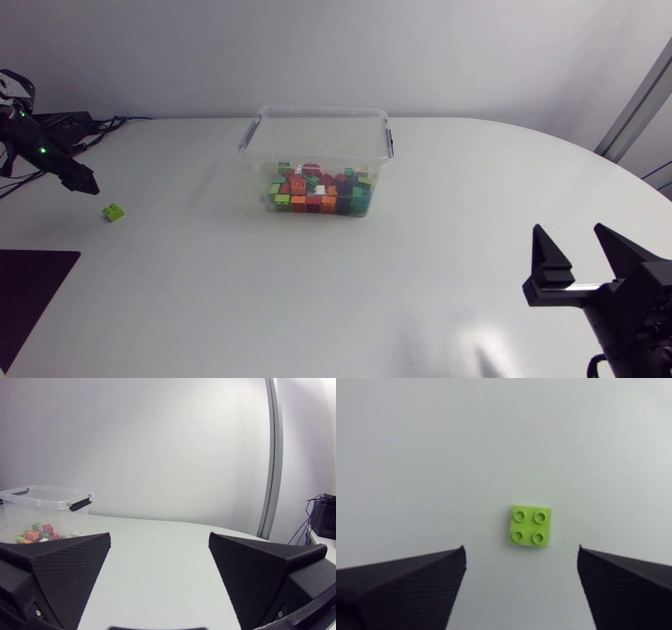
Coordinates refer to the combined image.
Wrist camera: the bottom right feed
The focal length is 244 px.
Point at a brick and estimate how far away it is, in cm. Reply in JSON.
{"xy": [530, 526], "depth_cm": 20.2}
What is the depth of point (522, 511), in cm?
20.3
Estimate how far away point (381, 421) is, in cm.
24.8
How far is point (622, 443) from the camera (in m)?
0.201
